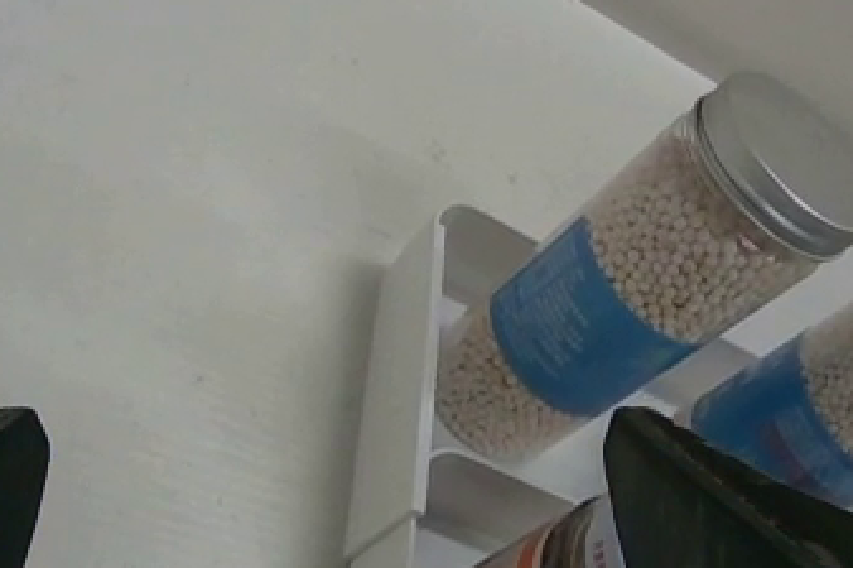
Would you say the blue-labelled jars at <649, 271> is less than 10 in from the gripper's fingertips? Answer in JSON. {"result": true}
